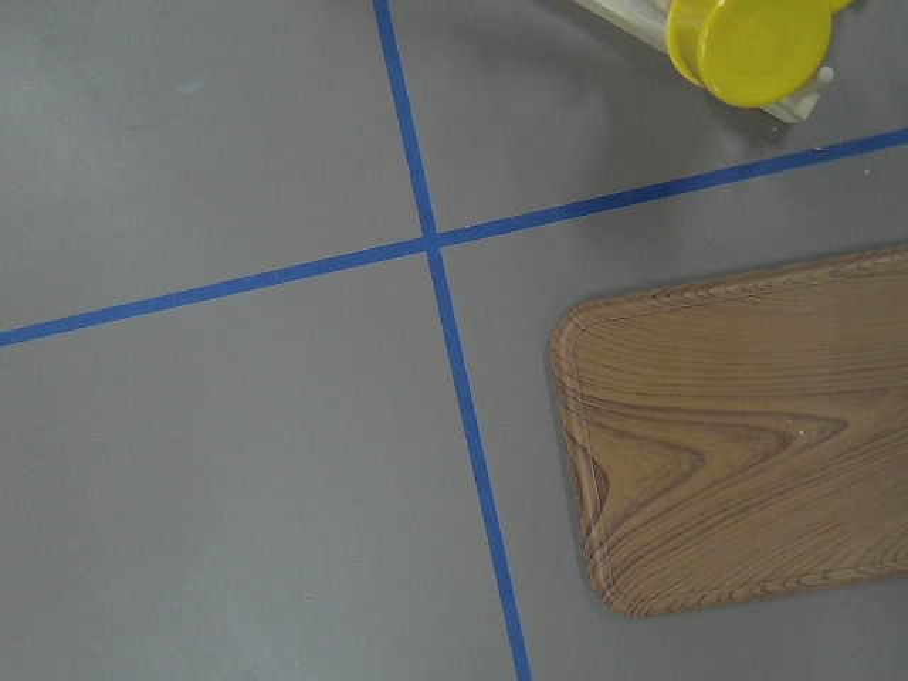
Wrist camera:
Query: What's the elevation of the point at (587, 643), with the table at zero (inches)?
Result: 0.0 in
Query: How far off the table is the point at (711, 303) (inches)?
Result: 0.6 in
